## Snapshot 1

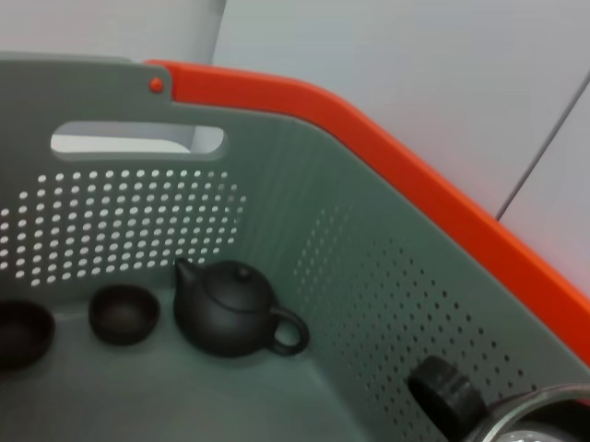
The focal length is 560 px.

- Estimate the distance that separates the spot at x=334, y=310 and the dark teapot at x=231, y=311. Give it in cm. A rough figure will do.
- That's roughly 7 cm.
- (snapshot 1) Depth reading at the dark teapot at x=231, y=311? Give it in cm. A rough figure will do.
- Somewhere near 39 cm.
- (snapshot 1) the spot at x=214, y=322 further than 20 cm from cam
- Yes
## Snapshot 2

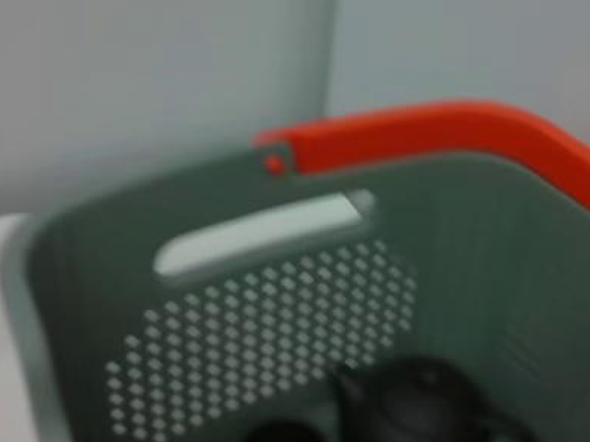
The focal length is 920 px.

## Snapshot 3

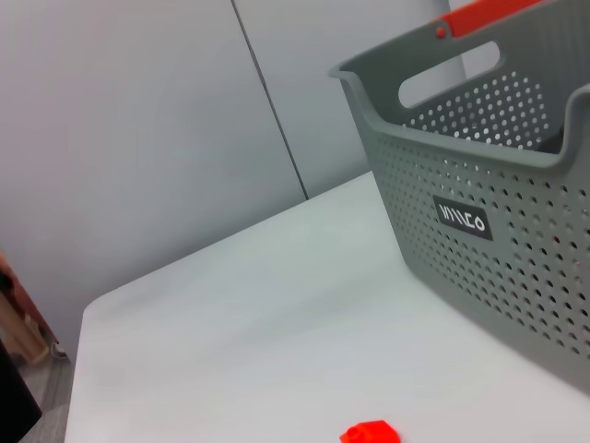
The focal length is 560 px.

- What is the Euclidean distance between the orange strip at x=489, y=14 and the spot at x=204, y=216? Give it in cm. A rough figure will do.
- 45 cm or so.
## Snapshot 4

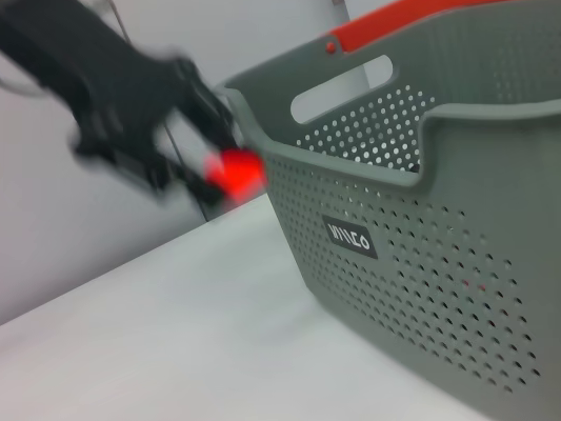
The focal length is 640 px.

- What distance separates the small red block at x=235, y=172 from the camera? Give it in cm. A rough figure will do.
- Maybe 44 cm.
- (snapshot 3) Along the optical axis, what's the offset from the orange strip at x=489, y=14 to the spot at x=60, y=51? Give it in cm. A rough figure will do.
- Just about 17 cm.
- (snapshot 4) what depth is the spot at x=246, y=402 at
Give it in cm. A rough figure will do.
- The camera is 45 cm from the spot at x=246, y=402.
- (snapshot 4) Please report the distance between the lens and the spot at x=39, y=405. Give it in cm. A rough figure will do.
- Around 55 cm.
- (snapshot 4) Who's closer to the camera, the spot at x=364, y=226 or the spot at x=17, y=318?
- It's the spot at x=364, y=226.
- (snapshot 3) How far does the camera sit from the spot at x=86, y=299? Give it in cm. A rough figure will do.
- Close to 78 cm.
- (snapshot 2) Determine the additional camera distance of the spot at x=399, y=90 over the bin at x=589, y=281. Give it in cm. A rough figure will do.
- Around 21 cm deeper.
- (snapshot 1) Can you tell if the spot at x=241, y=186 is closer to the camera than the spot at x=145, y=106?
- No
